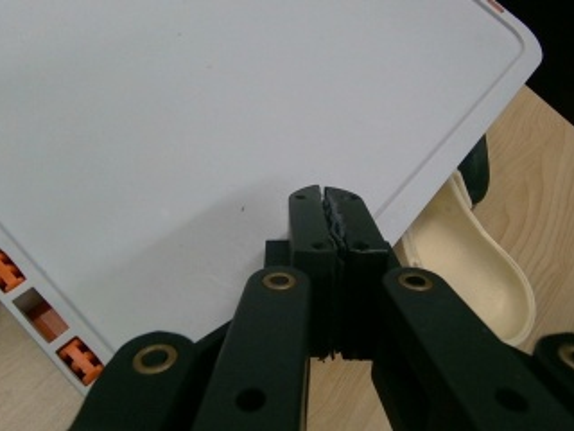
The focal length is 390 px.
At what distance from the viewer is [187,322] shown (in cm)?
9.5

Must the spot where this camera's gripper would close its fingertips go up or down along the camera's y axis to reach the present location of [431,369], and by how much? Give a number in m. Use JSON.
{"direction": "down", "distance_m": 0.019}

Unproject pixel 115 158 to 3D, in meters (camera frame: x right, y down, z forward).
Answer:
(-0.047, -0.016, 0.107)

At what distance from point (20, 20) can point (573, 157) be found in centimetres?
53.3

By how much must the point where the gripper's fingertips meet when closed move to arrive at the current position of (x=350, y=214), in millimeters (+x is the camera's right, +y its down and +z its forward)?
(6, -2, -21)

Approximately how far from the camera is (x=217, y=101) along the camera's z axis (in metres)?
0.126

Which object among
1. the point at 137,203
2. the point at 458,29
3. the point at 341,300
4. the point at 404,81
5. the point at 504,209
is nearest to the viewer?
the point at 341,300

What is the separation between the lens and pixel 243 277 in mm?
104

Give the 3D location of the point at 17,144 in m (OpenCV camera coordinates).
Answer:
(-0.071, -0.019, 0.101)

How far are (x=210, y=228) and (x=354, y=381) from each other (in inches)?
8.09

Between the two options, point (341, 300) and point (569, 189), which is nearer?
point (341, 300)

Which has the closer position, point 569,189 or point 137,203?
point 137,203

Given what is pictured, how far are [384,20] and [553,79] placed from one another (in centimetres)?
62.3

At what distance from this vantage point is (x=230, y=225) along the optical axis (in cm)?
10.9

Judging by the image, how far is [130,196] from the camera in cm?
10.4

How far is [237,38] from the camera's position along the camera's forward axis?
0.460 feet

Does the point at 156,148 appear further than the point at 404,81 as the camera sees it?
No

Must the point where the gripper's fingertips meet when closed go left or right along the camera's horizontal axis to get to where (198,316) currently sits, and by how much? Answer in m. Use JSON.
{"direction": "left", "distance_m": 0.031}

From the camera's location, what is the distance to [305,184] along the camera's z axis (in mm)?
122

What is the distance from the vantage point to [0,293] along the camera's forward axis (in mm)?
82

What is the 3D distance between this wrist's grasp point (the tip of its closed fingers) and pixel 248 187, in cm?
2.3

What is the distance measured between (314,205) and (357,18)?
10.7cm

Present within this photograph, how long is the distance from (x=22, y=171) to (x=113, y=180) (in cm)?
2.2

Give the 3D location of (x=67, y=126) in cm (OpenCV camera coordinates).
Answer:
(-6.1, -2.5, 10.7)

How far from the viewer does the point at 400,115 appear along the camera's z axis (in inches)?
5.71

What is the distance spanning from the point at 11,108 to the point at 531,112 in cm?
52.9

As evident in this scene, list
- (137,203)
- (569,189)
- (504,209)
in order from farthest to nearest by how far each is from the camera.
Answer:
(569,189) → (504,209) → (137,203)
